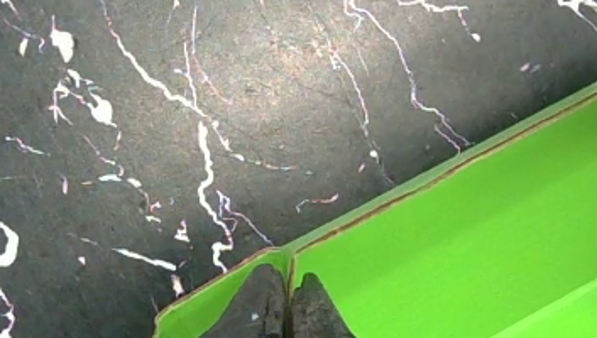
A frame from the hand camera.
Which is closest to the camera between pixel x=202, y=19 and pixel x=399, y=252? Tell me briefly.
Pixel x=399, y=252 is the nearer one.
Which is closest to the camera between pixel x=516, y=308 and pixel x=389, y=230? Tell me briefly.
Pixel x=389, y=230 is the nearer one.
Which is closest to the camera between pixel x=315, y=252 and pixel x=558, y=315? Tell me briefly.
Pixel x=315, y=252 is the nearer one.
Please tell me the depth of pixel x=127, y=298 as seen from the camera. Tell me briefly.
Around 21.0 cm.
